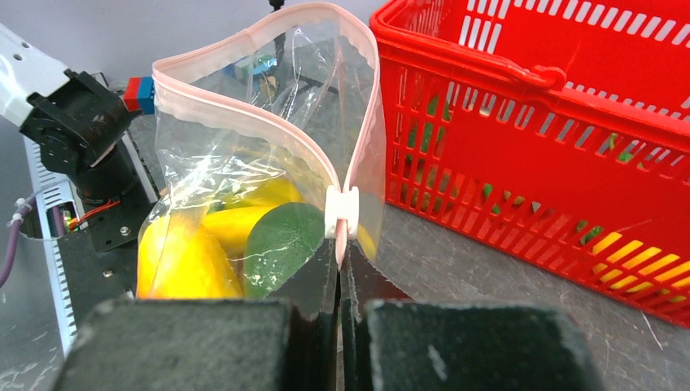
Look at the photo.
Tell me the distance between the camera and the white slider @ x=342, y=210. Report lengths in centimetres. Answer in JSON. Answer: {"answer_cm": 12.6}
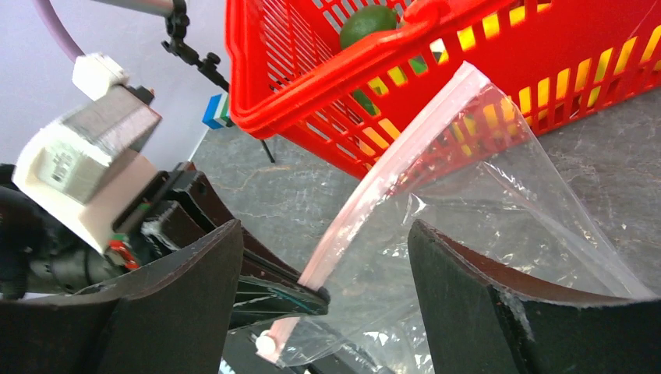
Tell me the distance between the camera and the spot at x=259, y=173. Report lengths in centimetres. Answer in JSON. Answer: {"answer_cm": 58.2}
